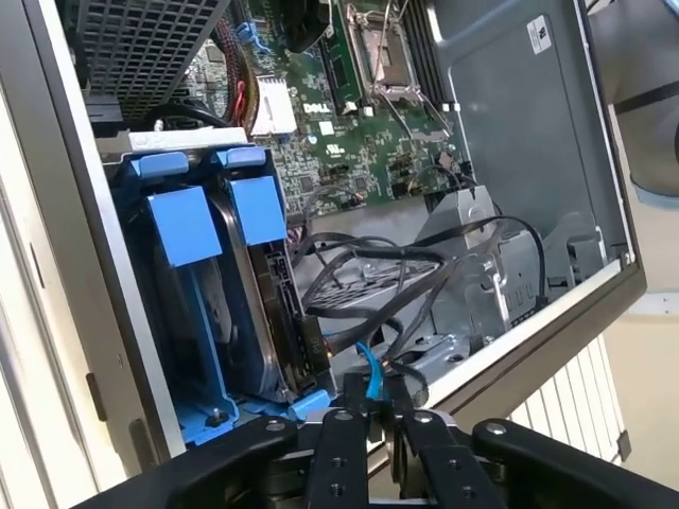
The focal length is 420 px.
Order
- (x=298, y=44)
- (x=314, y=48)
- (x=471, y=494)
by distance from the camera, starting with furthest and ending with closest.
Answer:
(x=314, y=48) → (x=298, y=44) → (x=471, y=494)

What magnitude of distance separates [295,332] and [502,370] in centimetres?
12.6

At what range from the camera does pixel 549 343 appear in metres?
0.263

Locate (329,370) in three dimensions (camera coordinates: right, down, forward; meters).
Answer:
(-0.004, 0.047, 0.179)

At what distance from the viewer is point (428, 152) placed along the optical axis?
444 millimetres

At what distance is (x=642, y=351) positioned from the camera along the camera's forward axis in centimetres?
123.3

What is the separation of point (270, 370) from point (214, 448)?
82mm

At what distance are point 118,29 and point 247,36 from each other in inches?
6.94

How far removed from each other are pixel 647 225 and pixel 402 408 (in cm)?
133.7

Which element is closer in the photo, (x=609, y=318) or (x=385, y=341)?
(x=385, y=341)

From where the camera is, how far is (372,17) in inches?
16.32

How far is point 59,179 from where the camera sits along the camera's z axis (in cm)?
15.1

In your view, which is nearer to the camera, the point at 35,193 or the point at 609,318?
the point at 35,193

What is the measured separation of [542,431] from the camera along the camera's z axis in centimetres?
54.5

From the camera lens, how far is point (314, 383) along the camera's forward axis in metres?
0.176

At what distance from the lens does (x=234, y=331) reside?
0.606ft

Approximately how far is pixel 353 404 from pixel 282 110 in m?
0.266

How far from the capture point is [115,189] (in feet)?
0.515

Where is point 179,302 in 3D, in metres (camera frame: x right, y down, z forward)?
(-0.083, 0.022, 0.218)

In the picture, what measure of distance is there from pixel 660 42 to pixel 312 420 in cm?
57.9

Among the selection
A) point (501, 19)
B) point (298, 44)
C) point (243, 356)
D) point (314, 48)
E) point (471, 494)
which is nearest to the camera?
point (471, 494)

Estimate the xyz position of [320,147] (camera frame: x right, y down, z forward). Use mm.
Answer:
(-15, -97, 362)

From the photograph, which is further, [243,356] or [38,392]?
[38,392]
